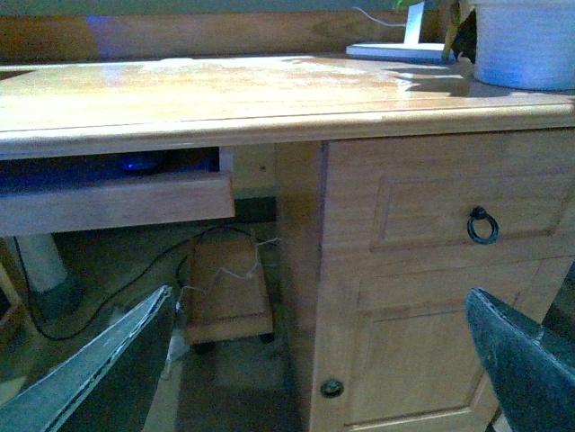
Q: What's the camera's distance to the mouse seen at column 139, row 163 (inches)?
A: 14 inches
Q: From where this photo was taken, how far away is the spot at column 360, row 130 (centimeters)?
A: 36 centimeters
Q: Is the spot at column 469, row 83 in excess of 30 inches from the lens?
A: No
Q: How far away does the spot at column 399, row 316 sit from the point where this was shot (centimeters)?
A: 53 centimeters
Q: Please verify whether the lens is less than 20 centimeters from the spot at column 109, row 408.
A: Yes
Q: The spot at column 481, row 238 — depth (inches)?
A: 17 inches
